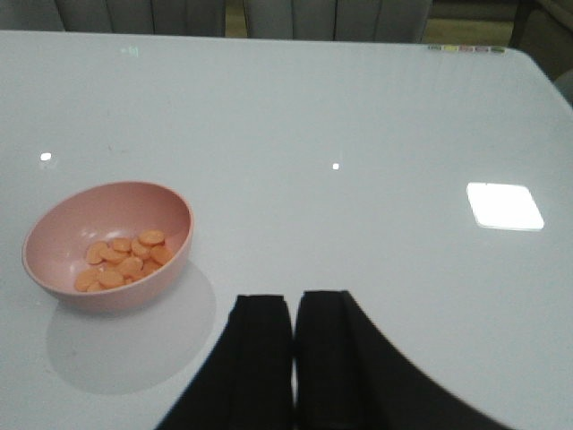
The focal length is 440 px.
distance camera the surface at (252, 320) 9.6 centimetres
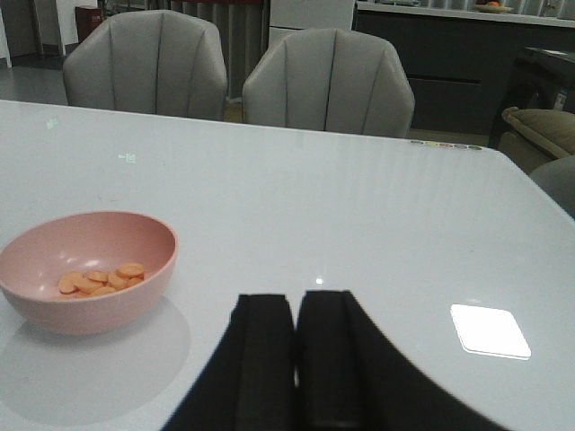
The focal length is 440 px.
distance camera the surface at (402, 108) 118.6 centimetres
